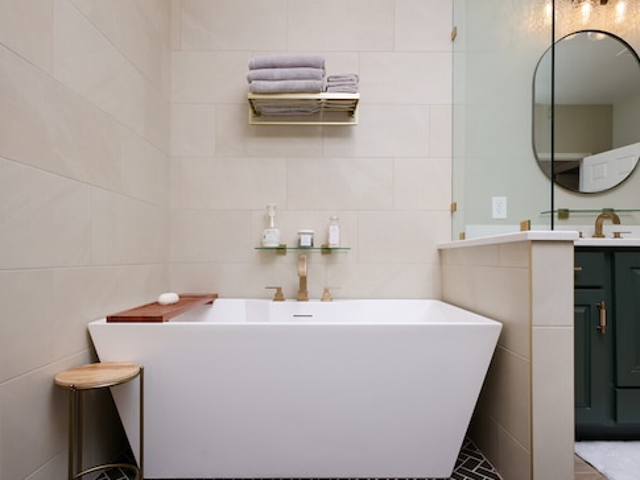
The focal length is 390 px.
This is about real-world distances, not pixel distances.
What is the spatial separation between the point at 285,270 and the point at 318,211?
0.41 metres

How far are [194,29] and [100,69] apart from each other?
0.99m

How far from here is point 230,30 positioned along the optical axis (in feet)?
7.75

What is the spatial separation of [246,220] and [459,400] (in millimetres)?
1506

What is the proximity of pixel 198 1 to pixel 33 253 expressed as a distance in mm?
1905

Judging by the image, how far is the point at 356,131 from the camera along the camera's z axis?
7.84 ft

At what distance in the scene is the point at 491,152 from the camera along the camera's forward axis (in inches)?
75.1

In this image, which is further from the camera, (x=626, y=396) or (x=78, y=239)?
(x=626, y=396)

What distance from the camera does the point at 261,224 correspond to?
236 cm

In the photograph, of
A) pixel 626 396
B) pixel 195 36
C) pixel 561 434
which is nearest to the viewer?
pixel 561 434

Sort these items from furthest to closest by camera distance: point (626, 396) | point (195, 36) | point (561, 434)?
point (195, 36) > point (626, 396) > point (561, 434)

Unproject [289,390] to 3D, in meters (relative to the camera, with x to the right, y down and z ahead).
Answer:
(-0.11, 0.56, 1.43)

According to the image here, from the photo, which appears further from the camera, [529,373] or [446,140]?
[446,140]

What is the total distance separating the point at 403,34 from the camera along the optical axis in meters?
2.41

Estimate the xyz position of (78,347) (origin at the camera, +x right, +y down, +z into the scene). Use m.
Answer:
(-0.87, 0.39, 1.37)

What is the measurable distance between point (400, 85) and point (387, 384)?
179 centimetres

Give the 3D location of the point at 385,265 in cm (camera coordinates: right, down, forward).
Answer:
(40, 16, 238)

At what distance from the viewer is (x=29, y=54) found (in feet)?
3.82

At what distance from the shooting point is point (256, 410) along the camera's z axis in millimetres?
1441

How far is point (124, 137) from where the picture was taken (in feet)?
5.79

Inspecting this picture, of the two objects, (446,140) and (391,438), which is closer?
(391,438)

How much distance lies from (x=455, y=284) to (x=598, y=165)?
119 centimetres

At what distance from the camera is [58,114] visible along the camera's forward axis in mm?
1298
